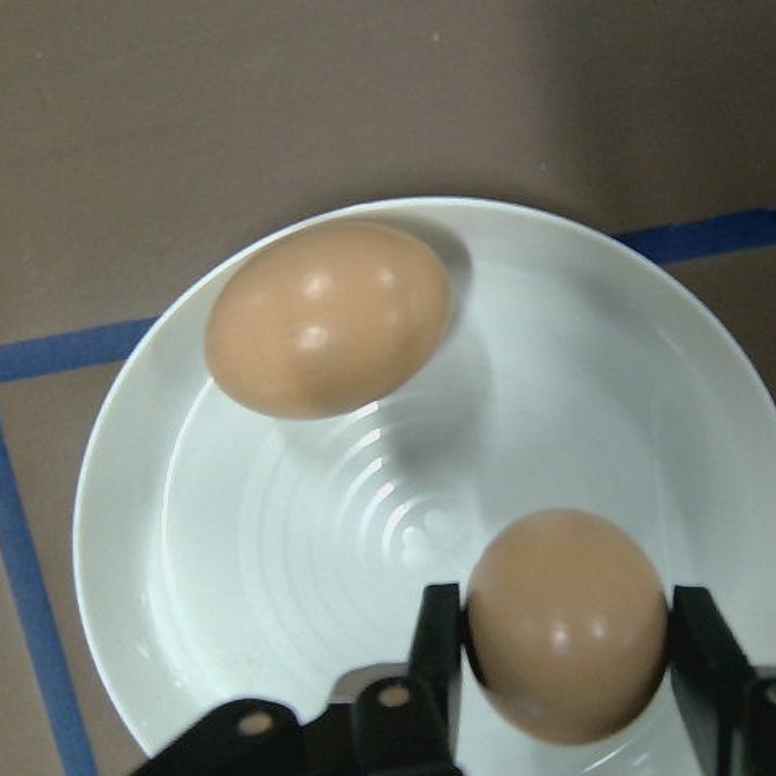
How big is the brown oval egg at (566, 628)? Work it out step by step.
True size ≈ 4.2 cm
Endpoints: (566, 510), (566, 746)
Size in the image = 746 - 510 = 236 px
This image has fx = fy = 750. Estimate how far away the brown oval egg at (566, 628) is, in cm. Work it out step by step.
Distance from the camera = focal length · true size / size in the image = 750 · 4.2 / 236 = 13.3 cm
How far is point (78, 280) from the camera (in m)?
0.197
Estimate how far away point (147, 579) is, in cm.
19.8
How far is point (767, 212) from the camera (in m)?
0.193
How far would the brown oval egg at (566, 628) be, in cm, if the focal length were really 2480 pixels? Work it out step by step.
Distance from the camera = focal length · true size / size in the image = 2480 · 4.2 / 236 = 44.1 cm
